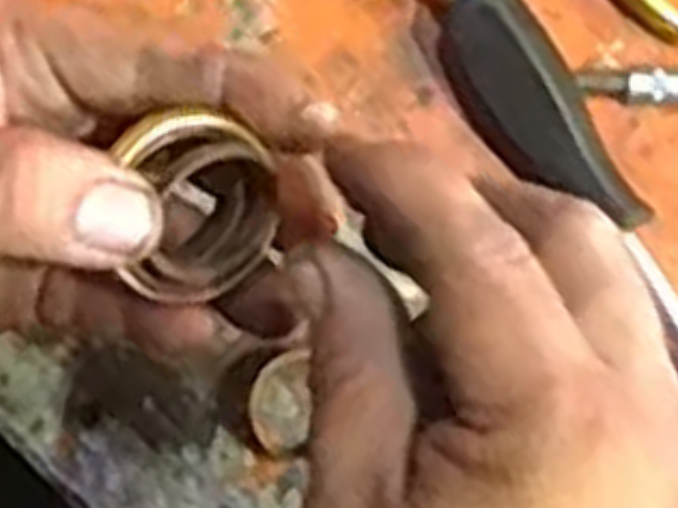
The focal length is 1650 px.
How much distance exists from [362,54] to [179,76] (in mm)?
134

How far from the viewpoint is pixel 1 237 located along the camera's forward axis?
0.34 m

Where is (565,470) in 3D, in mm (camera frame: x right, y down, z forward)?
(42, 40, 305)

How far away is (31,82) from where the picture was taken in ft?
1.25

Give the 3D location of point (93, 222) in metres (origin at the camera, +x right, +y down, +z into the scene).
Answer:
(-0.052, -0.007, 0.350)

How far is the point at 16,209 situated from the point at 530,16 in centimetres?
21.2

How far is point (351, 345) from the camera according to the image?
0.34m

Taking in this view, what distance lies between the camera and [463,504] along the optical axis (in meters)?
0.31

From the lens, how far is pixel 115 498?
0.47m

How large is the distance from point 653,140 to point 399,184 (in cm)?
18.1

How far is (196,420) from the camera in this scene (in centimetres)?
47.5

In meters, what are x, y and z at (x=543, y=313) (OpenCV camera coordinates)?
(0.039, 0.011, 0.320)

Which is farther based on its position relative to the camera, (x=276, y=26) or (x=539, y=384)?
(x=276, y=26)

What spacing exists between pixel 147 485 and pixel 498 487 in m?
0.19

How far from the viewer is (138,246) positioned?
355 mm

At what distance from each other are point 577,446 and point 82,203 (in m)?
0.12

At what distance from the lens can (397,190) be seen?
0.34 metres

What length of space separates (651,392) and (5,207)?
0.447ft

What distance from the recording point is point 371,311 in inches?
13.37
